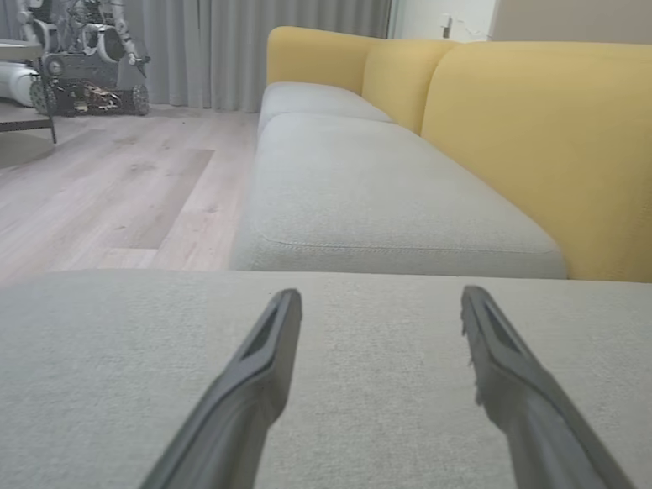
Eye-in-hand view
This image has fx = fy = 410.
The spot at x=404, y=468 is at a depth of 8.9 in.
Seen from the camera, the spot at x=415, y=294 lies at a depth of 16.1 in.
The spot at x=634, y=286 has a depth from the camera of 18.7 in.
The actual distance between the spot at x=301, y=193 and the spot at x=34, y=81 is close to 111.6 in.
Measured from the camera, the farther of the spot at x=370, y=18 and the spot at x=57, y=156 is the spot at x=370, y=18.
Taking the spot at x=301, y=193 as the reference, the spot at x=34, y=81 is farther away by 79.9 in.
